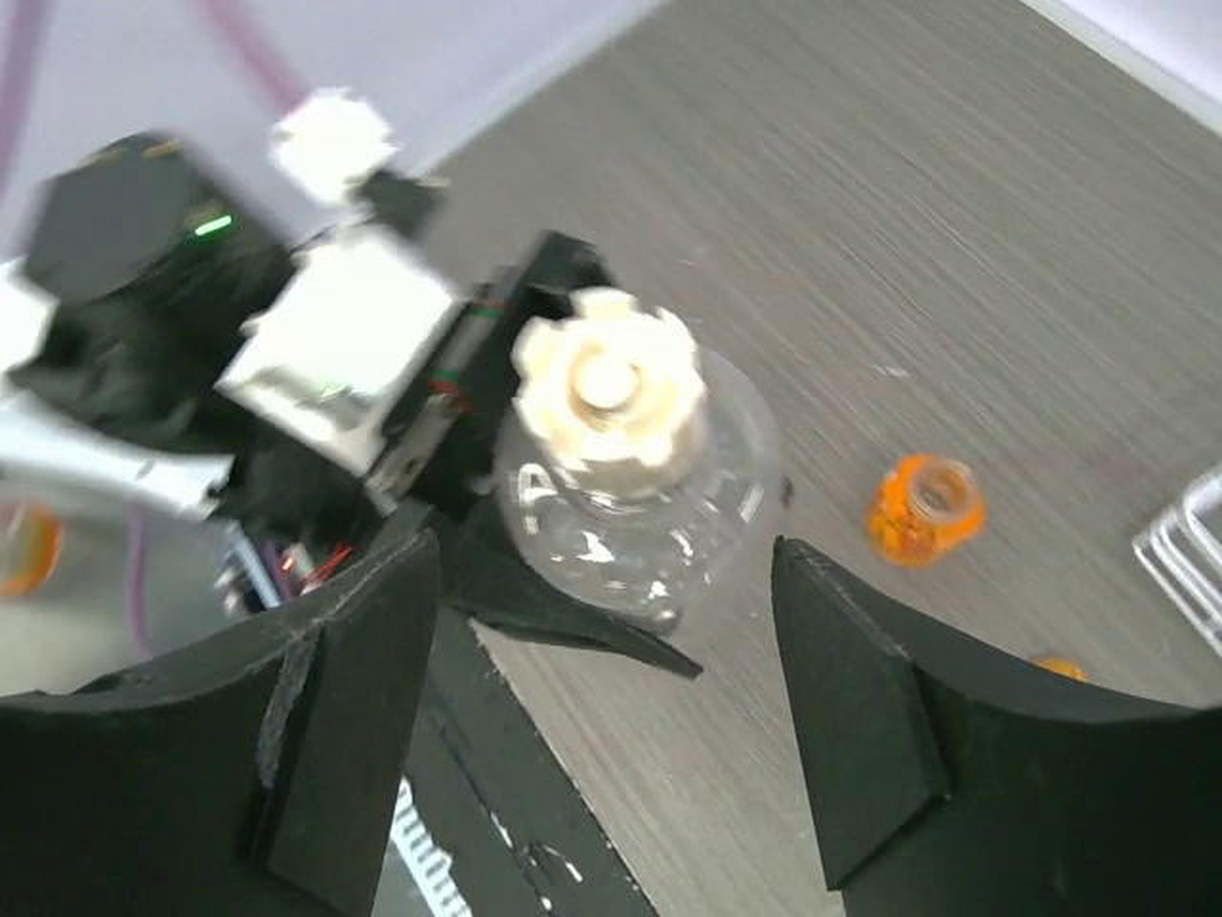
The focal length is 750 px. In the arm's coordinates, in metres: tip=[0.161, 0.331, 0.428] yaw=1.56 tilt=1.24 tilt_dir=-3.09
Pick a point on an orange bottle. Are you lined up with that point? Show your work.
Orange bottle: at (927, 511)
Where the gripper would land if lowered straight down: (602, 551)
Offset right in the picture: about 0.136 m
Offset up in the picture: about 0.090 m
Picture right, in the arm's axes = (cos(yaw), sin(yaw)) = (cos(1.56), sin(1.56)) = (0.011, 1.000)
Picture up, in the arm's axes = (-sin(yaw), cos(yaw)) = (-1.000, 0.011)
Move = offset right * picture right + offset up * picture up = 0.136 * (0.011, 1.000) + 0.090 * (-1.000, 0.011) = (-0.089, 0.137) m
Goal = tip + move = (0.161, 0.331) + (-0.089, 0.137) = (0.072, 0.468) m
Length of the move = sqrt((-0.089)^2 + 0.137^2) = 0.163 m
Lined up (within 0.02 m)? 0.163 >= 0.02, so no
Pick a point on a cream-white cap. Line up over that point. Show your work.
Cream-white cap: at (608, 400)
Where the gripper would land if lowered straight down: (602, 551)
Offset right in the picture: about 0.008 m
Offset up in the picture: about 0.015 m
Picture right, in the arm's axes = (cos(yaw), sin(yaw)) = (cos(1.56), sin(1.56)) = (0.011, 1.000)
Picture up, in the arm's axes = (-sin(yaw), cos(yaw)) = (-1.000, 0.011)
Move = offset right * picture right + offset up * picture up = 0.008 * (0.011, 1.000) + 0.015 * (-1.000, 0.011) = (-0.015, 0.008) m
Goal = tip + move = (0.161, 0.331) + (-0.015, 0.008) = (0.146, 0.339) m
Length of the move = sqrt((-0.015)^2 + 0.008^2) = 0.017 m
Lined up before moving (within 0.02 m)? 0.017 < 0.02, so yes
